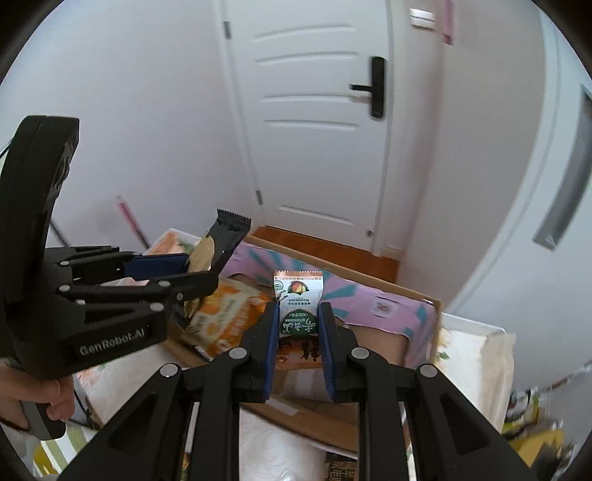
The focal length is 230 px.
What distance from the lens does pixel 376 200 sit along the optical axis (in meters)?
1.078

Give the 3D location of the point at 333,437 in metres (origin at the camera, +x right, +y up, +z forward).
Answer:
(0.031, -0.149, 0.138)

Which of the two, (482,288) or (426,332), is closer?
(426,332)

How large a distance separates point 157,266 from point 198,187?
1005mm

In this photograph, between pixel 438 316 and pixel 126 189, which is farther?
pixel 126 189

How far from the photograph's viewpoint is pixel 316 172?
1117mm

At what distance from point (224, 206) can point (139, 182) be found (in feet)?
1.842

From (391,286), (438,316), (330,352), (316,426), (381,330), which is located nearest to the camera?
(330,352)

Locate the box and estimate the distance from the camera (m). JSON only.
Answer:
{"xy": [370, 300], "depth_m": 0.240}

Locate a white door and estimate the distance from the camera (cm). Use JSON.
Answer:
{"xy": [315, 122], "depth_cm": 91.9}

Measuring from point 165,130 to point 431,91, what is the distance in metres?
1.079

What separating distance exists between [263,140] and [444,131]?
896 millimetres

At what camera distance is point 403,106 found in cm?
69.0

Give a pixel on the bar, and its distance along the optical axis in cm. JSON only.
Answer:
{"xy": [222, 244], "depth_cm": 16.3}

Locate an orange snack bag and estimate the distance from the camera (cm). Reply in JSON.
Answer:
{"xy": [226, 318], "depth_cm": 25.8}

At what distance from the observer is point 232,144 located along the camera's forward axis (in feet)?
3.677

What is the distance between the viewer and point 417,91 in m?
0.614

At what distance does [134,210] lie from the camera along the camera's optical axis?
0.731 meters

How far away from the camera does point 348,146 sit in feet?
3.068

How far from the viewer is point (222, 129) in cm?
101.6
